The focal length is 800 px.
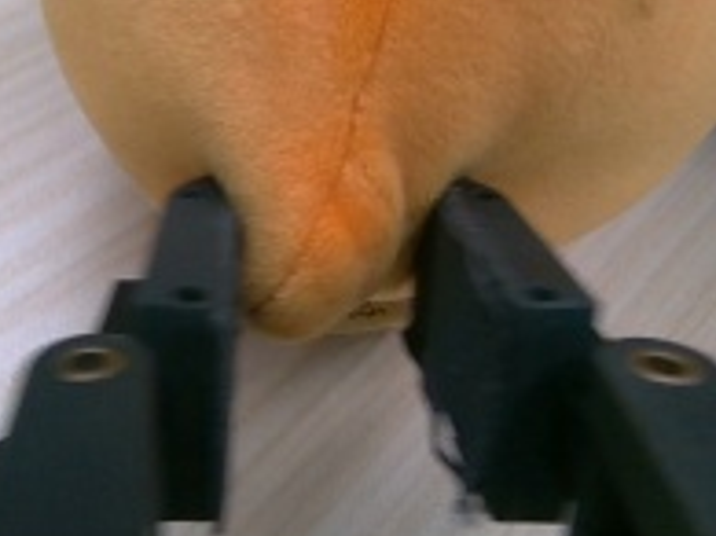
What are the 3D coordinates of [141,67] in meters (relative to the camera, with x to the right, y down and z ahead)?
(-0.025, -0.023, 0.090)

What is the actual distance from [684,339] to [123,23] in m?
0.12

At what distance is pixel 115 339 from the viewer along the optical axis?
0.07 metres

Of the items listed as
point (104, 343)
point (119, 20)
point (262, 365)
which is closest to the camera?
point (104, 343)

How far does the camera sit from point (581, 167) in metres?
0.10

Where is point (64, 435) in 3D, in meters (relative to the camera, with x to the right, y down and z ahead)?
(-0.022, 0.012, 0.057)

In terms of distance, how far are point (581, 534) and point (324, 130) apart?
4.7 centimetres

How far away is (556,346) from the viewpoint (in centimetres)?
7.4

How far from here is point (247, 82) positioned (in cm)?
8.6

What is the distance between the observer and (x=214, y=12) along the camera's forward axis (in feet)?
0.28

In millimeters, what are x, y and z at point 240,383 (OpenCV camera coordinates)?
(-21, 20, 141)

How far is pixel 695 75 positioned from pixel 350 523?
3.30 inches

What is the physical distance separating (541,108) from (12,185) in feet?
0.36

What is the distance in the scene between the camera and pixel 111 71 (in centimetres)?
9.3

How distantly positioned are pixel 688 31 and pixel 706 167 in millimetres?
97

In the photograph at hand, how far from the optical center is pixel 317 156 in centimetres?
8.8

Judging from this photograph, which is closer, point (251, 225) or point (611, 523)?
point (611, 523)

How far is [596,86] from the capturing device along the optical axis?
0.307 ft

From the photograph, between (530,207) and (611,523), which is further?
(530,207)

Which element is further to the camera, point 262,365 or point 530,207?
point 262,365

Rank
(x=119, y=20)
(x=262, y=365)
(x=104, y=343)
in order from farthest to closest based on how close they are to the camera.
(x=262, y=365)
(x=119, y=20)
(x=104, y=343)

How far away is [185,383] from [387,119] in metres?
0.04

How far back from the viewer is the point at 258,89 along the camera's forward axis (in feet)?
0.28
